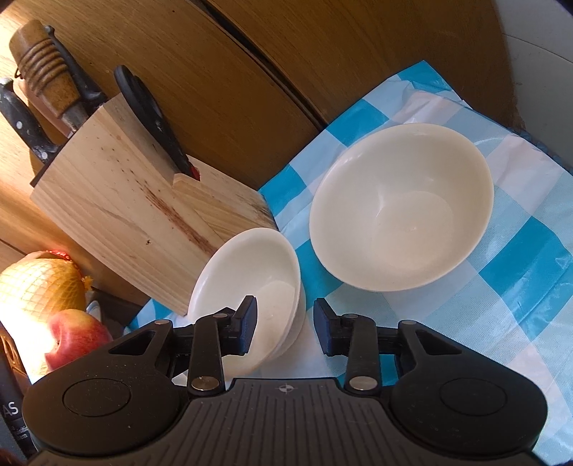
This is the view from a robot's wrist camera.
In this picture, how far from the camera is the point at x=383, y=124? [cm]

It's 23.4 cm away.

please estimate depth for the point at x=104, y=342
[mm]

I'd estimate 200 mm.

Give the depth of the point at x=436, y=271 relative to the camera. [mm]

It's roughly 116 mm from the lens.

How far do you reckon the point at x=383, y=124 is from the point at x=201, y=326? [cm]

Estimated: 24.2 cm.

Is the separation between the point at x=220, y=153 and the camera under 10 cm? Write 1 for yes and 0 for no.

0

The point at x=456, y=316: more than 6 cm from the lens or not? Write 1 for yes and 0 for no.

1

